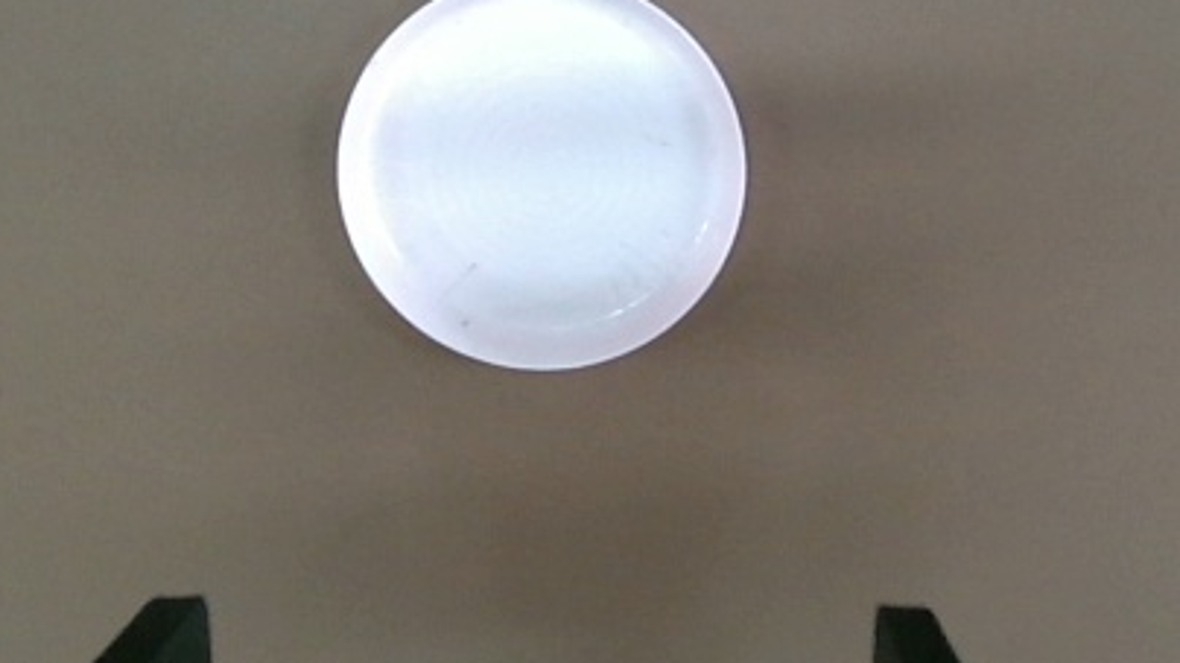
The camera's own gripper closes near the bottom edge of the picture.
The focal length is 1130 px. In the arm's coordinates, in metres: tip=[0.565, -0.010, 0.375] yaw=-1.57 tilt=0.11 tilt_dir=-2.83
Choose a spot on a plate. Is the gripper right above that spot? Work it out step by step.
Plate: at (544, 170)
Spot straight below the gripper: (568, 175)
Error right in the picture ≈ -0.011 m
Error up in the picture ≈ 0.002 m
Picture right, in the arm's axes = (cos(yaw), sin(yaw)) = (cos(-1.57), sin(-1.57)) = (0.001, -1.000)
Picture up, in the arm's axes = (-sin(yaw), cos(yaw)) = (1.000, 0.001)
Move = error right × picture right + error up × picture up = -0.011 × (0.001, -1.000) + 0.002 × (1.000, 0.001) = (0.002, 0.011) m
Goal = tip + move = (0.565, -0.010) + (0.002, 0.011) = (0.567, 0.001) m
Distance to move = √(0.002² + 0.011²) = 0.011 m
Lined up (within 0.02 m)? 0.011 < 0.02, so yes
